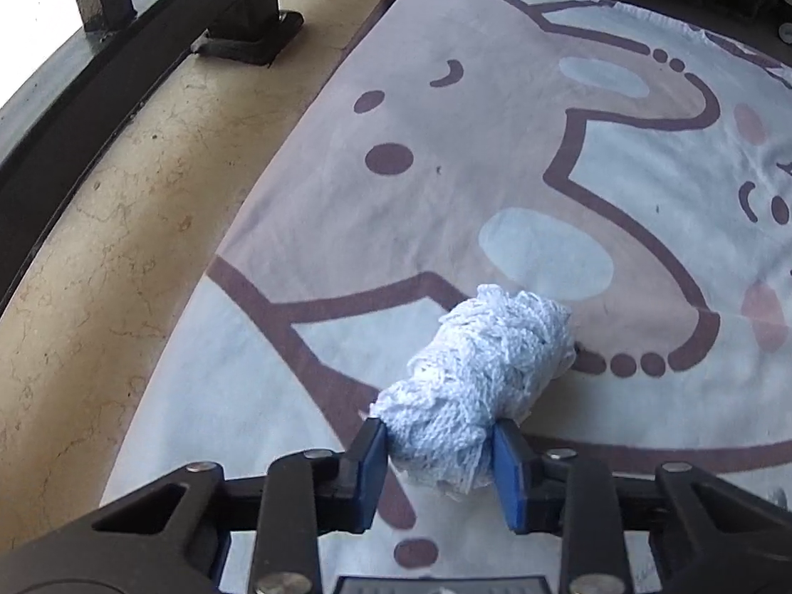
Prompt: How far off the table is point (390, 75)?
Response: 0.0cm.

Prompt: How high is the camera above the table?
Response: 19.6cm.

